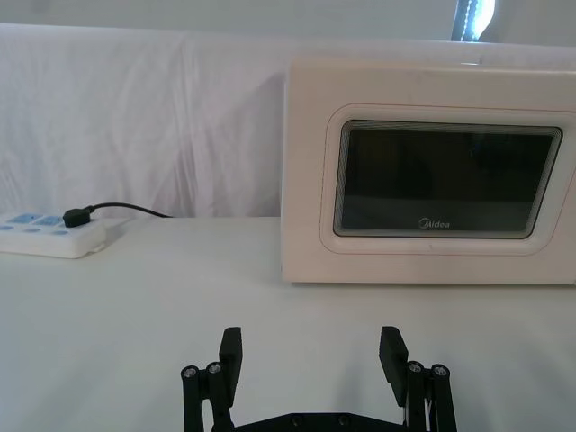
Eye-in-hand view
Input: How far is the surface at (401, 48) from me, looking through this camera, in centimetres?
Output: 62.5
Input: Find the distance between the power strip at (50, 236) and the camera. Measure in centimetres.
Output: 46.7
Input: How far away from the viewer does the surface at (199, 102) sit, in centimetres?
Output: 60.8
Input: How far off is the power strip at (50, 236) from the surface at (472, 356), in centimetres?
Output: 51.5
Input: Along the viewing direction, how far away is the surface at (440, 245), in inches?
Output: 16.0
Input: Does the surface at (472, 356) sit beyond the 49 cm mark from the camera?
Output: No.
